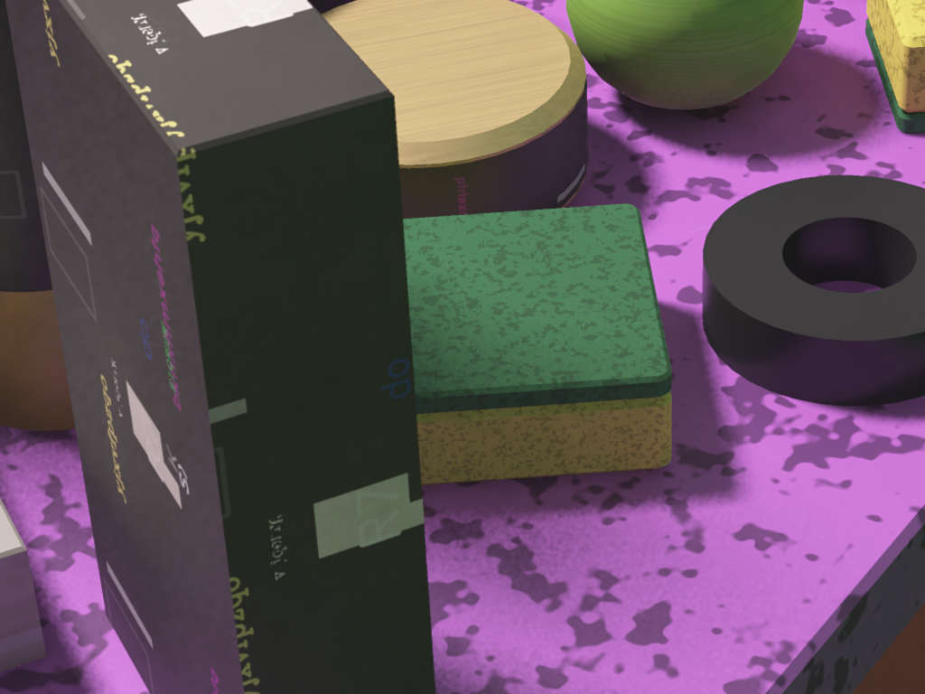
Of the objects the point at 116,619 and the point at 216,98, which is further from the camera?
the point at 116,619

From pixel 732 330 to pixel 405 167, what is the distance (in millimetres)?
92

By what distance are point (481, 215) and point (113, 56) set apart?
0.226 m

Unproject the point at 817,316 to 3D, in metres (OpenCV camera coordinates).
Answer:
(0.083, -0.007, 0.634)

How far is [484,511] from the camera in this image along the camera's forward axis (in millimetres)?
613

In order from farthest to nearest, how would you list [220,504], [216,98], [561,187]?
[561,187] → [220,504] → [216,98]

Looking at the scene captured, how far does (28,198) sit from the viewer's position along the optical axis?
0.605m

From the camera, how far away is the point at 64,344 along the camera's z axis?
54.4 centimetres

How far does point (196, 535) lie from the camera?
0.484 metres

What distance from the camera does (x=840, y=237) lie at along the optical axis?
670 millimetres

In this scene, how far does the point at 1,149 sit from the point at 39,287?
0.037 metres

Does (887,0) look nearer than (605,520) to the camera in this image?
No

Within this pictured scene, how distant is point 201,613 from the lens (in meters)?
0.498

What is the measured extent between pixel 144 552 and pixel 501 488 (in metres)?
0.113

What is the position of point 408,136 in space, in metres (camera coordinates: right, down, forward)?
(-0.013, -0.052, 0.675)

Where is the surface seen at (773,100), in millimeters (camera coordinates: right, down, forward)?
(85, -67, 748)

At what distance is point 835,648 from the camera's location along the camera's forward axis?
0.583m

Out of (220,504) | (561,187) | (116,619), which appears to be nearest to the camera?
(220,504)

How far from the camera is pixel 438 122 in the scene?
26.78 inches

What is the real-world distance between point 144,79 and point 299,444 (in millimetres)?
68

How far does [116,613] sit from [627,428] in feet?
0.399

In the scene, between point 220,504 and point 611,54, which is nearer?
point 220,504

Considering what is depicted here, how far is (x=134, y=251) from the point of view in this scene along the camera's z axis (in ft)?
1.521
